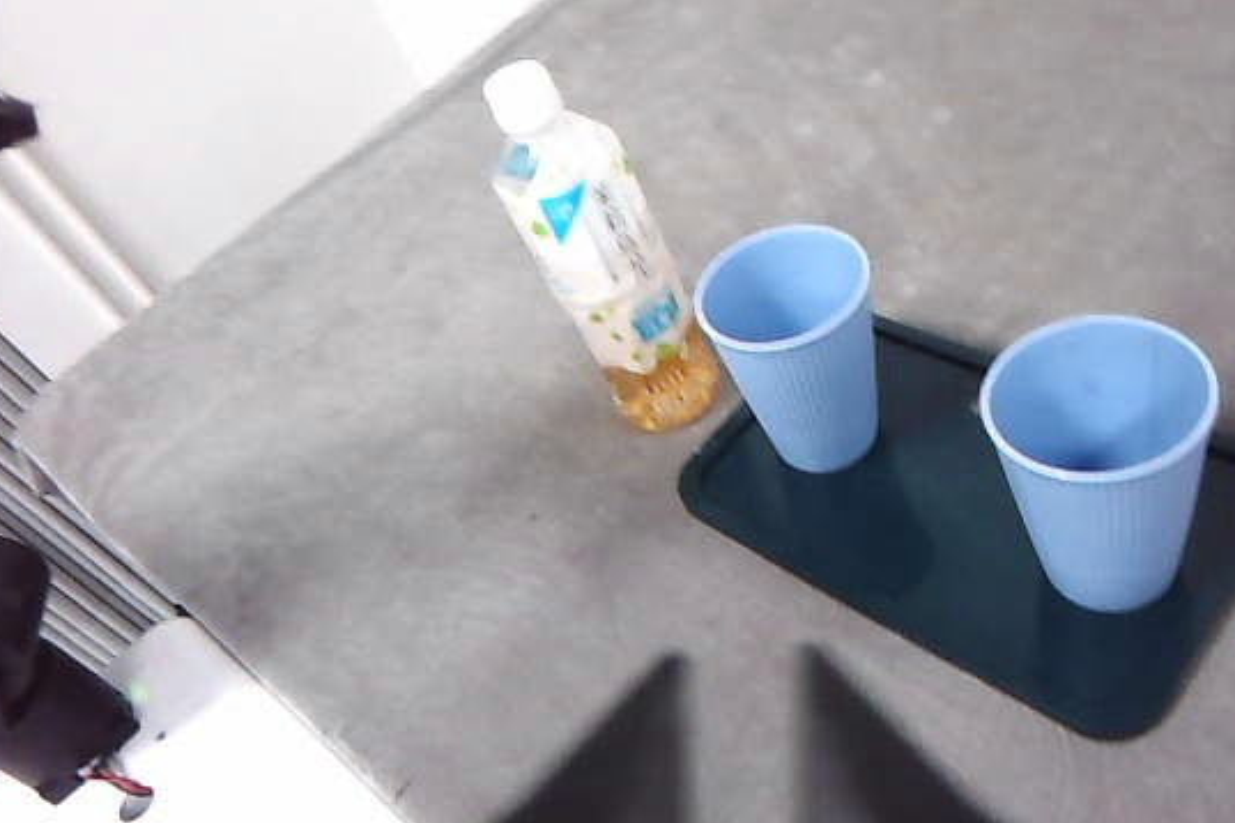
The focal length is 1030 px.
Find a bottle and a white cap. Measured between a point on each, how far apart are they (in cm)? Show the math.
Bottle: at (564, 178), depth ≈ 48.4 cm
White cap: at (523, 97), depth ≈ 47.2 cm
Difference in the image plane ≈ 3.7 cm
Depth difference = 48.4 - 47.2 = 1.2 cm
Distance = √(difference in the image plane² + depth difference²) = √(3.7² + 1.2²) = 3.9 cm
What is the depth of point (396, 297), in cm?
75.9
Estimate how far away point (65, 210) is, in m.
1.334
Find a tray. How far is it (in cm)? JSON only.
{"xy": [911, 534], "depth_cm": 49.8}
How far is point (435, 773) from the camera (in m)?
0.491
